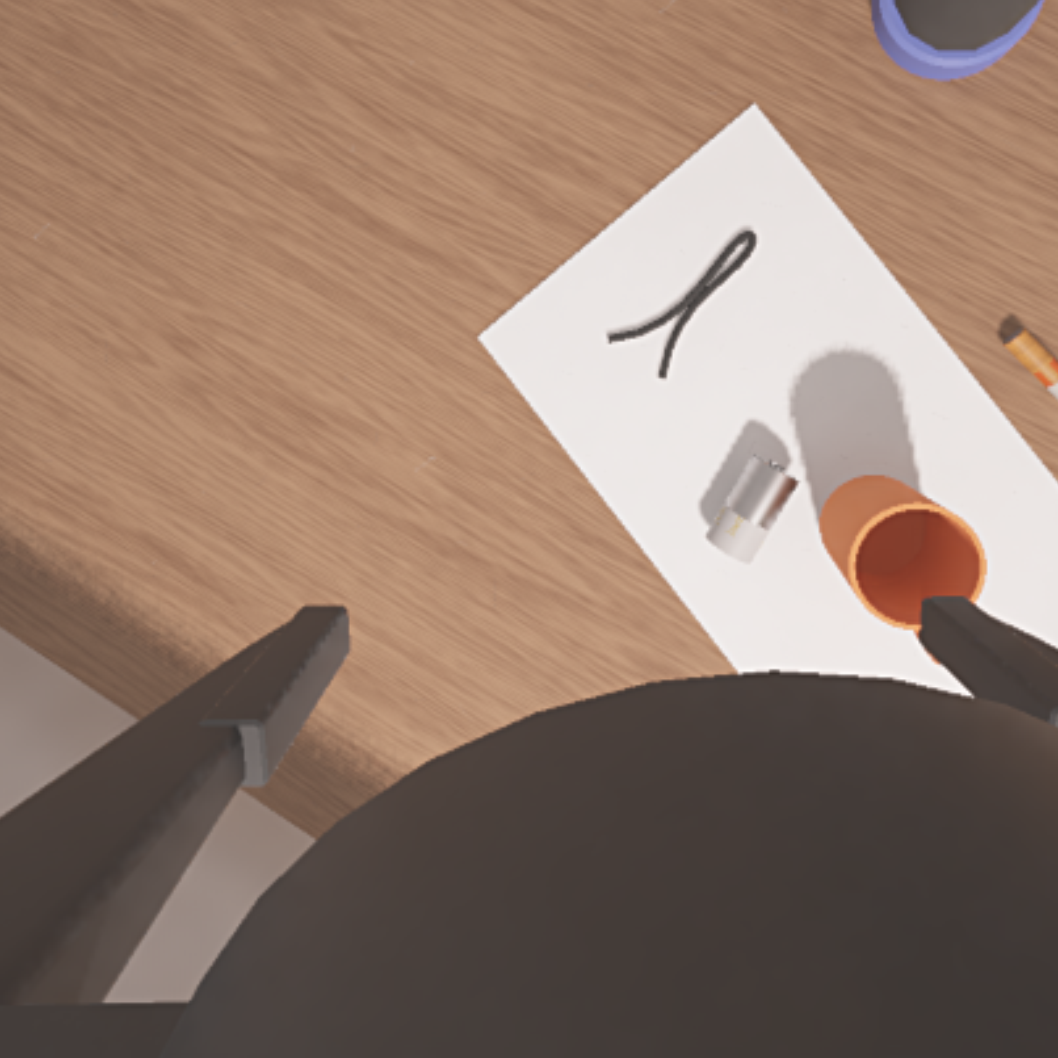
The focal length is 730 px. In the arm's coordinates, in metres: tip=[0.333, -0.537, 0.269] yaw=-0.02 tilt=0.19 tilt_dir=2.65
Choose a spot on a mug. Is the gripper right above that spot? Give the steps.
Mug: at (899, 550)
Going straight down, the gripper lands at: (683, 430)
Gap right in the image ≈ 0.135 m
Gap up in the image ≈ -0.074 m
Image right, in the arm's axes = (cos(yaw), sin(yaw)) = (cos(-0.02), sin(-0.02)) = (1.000, -0.020)
Image up, in the arm's axes = (-sin(yaw), cos(yaw)) = (0.020, 1.000)
Move = gap right × image right + gap up × image up = 0.135 × (1.000, -0.020) + (-0.074) × (0.020, 1.000) = (0.134, -0.077) m
Goal = tip + move = (0.333, -0.537) + (0.134, -0.077) = (0.467, -0.614) m
Length of the move = √(0.134² + (-0.077)²) = 0.155 m
Lined up (within 0.02 m)? 0.155 ≥ 0.02, so no
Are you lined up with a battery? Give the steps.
Battery: at (752, 507)
Going straight down, the gripper lands at: (683, 430)
Gap right in the image ≈ 0.042 m
Gap up in the image ≈ -0.044 m
Image right, in the arm's axes = (cos(yaw), sin(yaw)) = (cos(-0.02), sin(-0.02)) = (1.000, -0.020)
Image up, in the arm's axes = (-sin(yaw), cos(yaw)) = (0.020, 1.000)
Move = gap right × image right + gap up × image up = 0.042 × (1.000, -0.020) + (-0.044) × (0.020, 1.000) = (0.041, -0.045) m
Goal = tip + move = (0.333, -0.537) + (0.041, -0.045) = (0.374, -0.582) m
Length of the move = √(0.041² + (-0.045)²) = 0.061 m
Lined up (within 0.02 m)? 0.061 ≥ 0.02, so no
